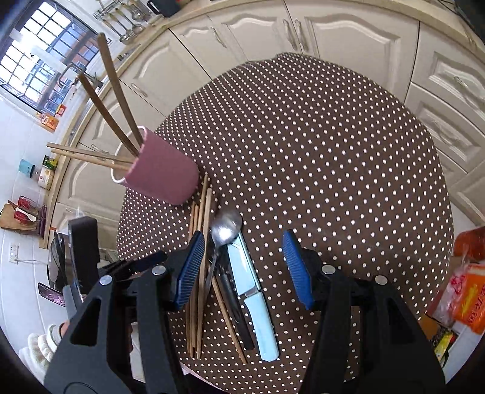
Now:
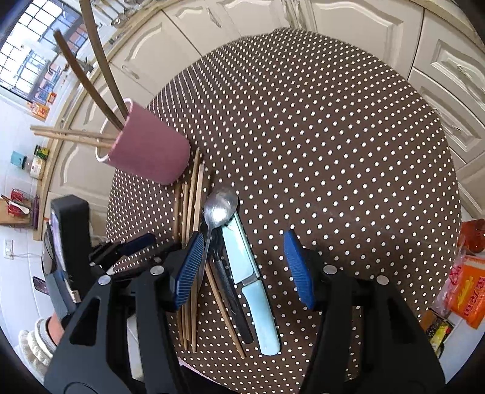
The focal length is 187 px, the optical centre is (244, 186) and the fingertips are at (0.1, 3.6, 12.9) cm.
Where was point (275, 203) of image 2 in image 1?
[276, 224]
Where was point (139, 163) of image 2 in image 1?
[152, 185]
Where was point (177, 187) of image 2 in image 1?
[187, 208]
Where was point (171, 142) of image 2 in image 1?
[181, 167]
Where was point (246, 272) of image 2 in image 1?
[249, 285]
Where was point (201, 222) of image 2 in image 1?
[209, 240]
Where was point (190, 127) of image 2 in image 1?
[198, 152]
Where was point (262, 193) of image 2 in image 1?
[264, 215]
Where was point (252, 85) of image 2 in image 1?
[255, 113]
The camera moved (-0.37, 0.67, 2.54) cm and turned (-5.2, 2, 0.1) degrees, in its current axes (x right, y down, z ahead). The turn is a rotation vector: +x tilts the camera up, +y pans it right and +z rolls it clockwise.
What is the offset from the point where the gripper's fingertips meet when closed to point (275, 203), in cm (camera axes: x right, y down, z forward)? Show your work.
Same point in image 1: (276, 224)
Lens distortion: small
Corrected for the turn = (276, 224) rotated by (5.2, -2, -0.1) degrees = (269, 206)
Parallax in x = 269 − 275 = -6 px, too small to triangulate
Estimated depth ≈ 19.4 cm
Right of the camera = (x − centre x) × depth ÷ focal length = (275 − 244) × 19.4 ÷ 187 = 3.2 cm
Down from the camera = (y − centre y) × depth ÷ focal length = (203 − 186) × 19.4 ÷ 187 = 1.8 cm
Offset = (right, down, depth) − fingertips = (3.2, 1.8, 19.4) − (0.1, 3.6, 12.9) = (3.1, -1.8, 6.5) cm
Between the fingers? no
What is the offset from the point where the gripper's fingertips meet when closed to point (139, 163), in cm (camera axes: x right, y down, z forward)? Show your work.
Same point in image 1: (152, 185)
Lens distortion: too large to triangulate
Estimated depth ≈ 20.5 cm
Right of the camera ≈ -12.9 cm
Down from the camera ≈ -2.9 cm
Offset = (right, down, depth) − fingertips = (-12.9, -2.9, 20.5) − (0.1, 3.6, 12.9) = (-13.0, -6.5, 7.6) cm
Between the fingers? no
